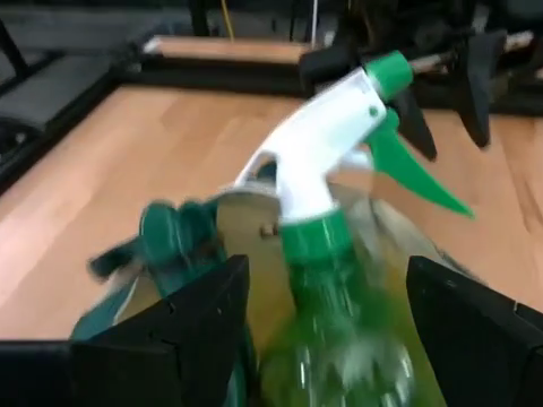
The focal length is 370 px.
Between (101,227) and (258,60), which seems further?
(258,60)

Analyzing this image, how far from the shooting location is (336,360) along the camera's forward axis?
137mm

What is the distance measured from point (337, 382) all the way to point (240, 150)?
13.08 inches

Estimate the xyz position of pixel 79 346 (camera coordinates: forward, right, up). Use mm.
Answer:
(40, -20, -15)

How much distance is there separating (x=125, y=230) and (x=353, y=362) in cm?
28.6

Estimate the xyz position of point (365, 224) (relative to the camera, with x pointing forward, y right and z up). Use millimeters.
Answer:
(161, 42, -9)

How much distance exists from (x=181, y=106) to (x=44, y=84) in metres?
2.53

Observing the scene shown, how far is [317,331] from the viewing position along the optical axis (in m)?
0.14

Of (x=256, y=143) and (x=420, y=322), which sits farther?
(x=256, y=143)

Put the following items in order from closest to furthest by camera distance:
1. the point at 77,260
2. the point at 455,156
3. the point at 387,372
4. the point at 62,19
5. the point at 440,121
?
1. the point at 387,372
2. the point at 77,260
3. the point at 455,156
4. the point at 440,121
5. the point at 62,19

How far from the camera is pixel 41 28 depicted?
2952 mm

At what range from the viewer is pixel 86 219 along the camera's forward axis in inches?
14.74

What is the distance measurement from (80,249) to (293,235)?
27.4 cm

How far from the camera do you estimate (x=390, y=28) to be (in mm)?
273

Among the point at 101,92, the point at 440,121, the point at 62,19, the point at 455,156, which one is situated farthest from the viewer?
the point at 62,19

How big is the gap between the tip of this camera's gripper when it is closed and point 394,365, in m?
0.06

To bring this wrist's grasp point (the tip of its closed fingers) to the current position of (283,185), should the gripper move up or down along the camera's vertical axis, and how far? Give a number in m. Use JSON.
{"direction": "up", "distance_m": 0.027}

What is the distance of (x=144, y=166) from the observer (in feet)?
1.40

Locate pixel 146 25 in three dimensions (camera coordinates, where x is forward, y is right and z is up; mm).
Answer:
(2828, -943, 1350)

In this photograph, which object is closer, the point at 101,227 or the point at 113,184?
the point at 101,227

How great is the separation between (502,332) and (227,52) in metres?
0.64

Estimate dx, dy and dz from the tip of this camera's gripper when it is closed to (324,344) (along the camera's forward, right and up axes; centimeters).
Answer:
(3.2, 0.4, -3.5)

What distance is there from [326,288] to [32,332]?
263 mm

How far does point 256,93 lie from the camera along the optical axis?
20.49 inches

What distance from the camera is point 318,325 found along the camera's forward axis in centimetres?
14.3

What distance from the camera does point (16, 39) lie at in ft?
9.63

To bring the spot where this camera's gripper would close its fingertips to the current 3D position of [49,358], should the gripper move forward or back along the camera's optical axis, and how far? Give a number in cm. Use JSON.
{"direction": "back", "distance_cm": 7.3}
